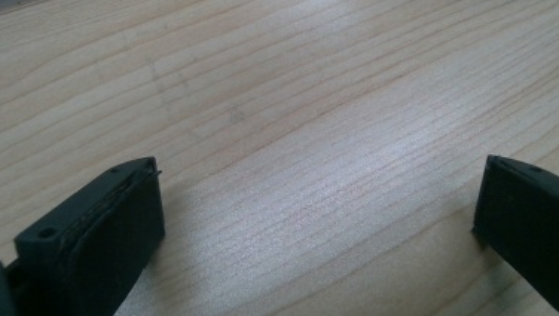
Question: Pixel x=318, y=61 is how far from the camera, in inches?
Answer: That's 5 inches.

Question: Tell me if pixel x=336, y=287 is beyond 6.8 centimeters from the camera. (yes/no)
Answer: Yes

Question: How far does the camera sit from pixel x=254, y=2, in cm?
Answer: Maybe 14 centimeters.

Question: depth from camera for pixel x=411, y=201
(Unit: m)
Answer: That's 0.10 meters.

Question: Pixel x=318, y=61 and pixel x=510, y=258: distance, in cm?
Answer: My estimate is 9 centimeters.

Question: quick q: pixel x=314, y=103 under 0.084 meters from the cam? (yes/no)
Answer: No

